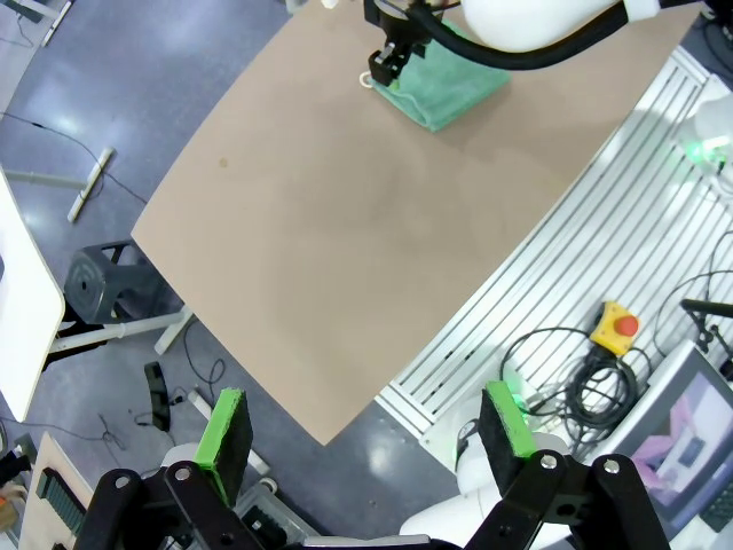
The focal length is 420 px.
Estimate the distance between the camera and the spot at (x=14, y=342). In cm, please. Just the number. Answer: 95.0
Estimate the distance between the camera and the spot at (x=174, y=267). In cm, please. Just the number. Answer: 76.9
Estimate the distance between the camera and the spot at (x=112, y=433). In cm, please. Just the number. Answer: 197.1
